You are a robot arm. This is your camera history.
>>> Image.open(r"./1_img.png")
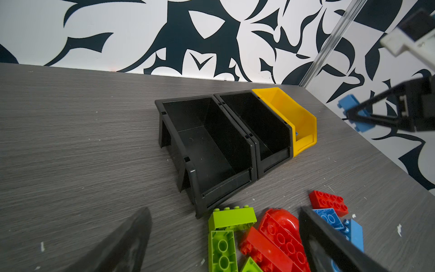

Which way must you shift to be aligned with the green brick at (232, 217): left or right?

Right

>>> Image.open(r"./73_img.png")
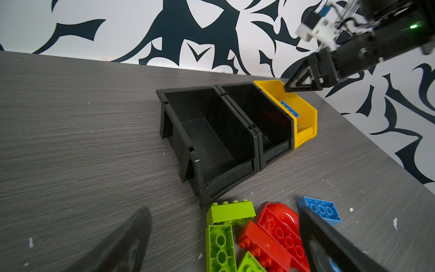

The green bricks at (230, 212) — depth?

0.208 metres

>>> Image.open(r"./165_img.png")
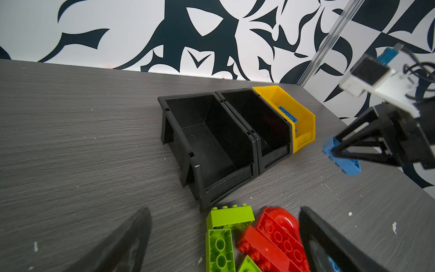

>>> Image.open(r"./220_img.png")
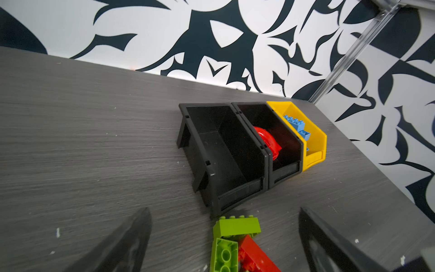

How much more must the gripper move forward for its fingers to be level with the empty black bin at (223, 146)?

0.239 metres

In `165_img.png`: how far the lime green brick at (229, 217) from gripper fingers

0.134 metres

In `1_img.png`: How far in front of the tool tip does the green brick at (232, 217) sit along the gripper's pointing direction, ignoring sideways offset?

0.077 metres

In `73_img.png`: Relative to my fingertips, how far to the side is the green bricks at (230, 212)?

0.012 metres right

